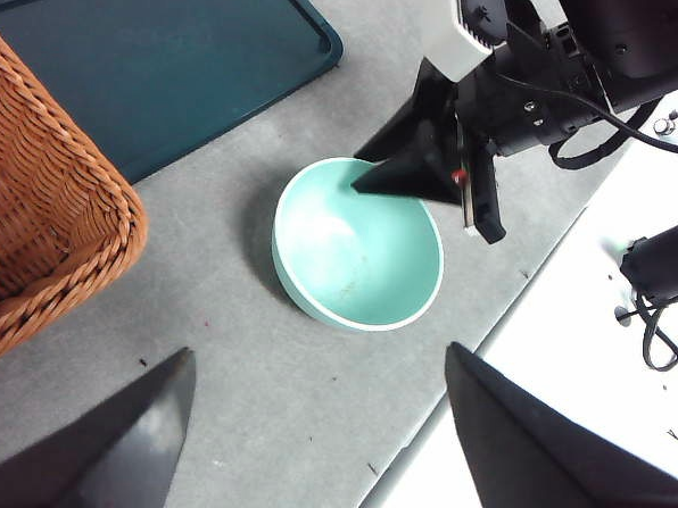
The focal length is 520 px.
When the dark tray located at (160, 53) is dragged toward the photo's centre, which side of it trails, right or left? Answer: Left
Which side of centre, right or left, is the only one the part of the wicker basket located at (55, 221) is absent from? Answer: Right
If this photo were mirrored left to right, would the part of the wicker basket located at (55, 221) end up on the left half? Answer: No
